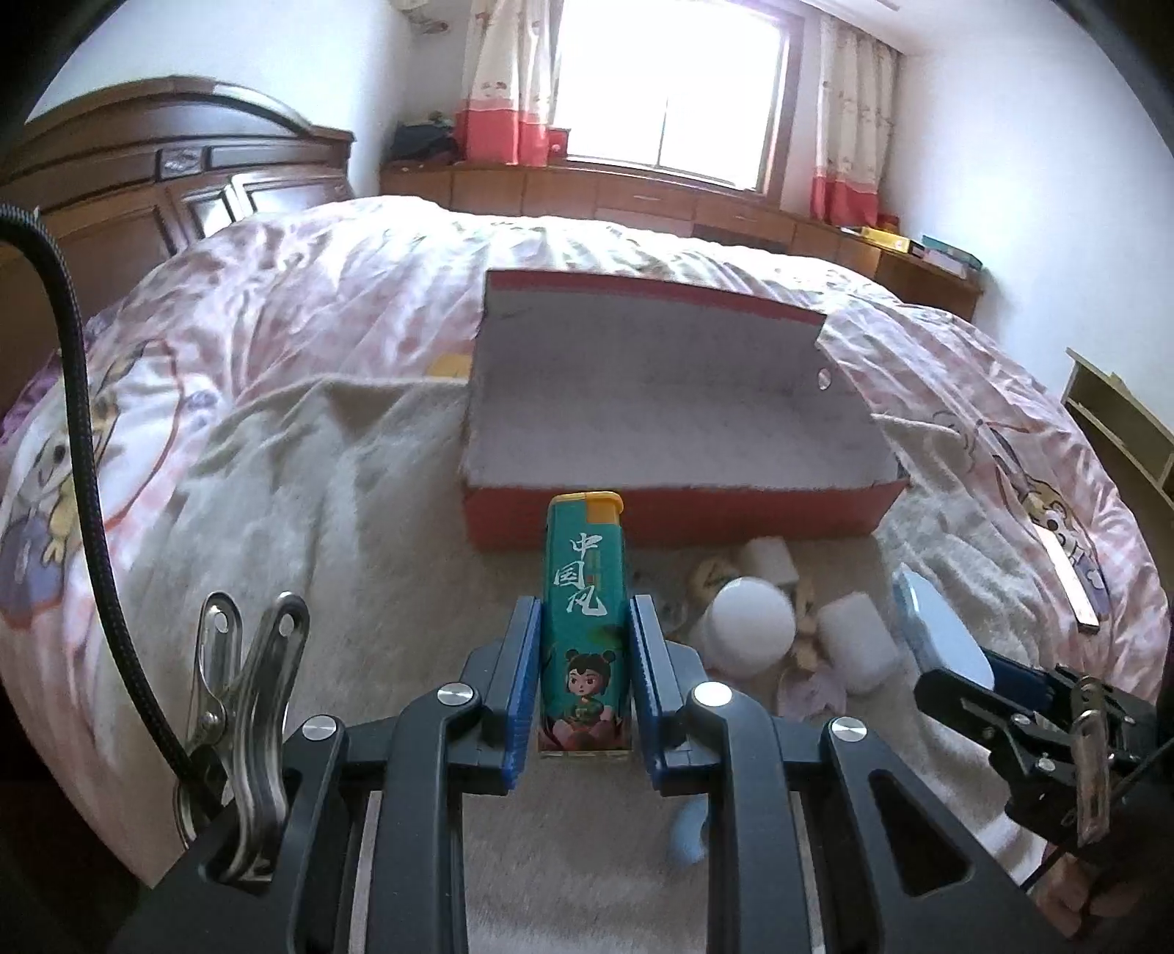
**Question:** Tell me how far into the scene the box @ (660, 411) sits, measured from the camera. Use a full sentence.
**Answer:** The box @ (660, 411) sits 336 mm from the camera.

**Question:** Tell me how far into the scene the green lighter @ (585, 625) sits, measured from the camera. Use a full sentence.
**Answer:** The green lighter @ (585, 625) sits 112 mm from the camera.

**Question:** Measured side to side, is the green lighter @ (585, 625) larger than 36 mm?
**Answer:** nope

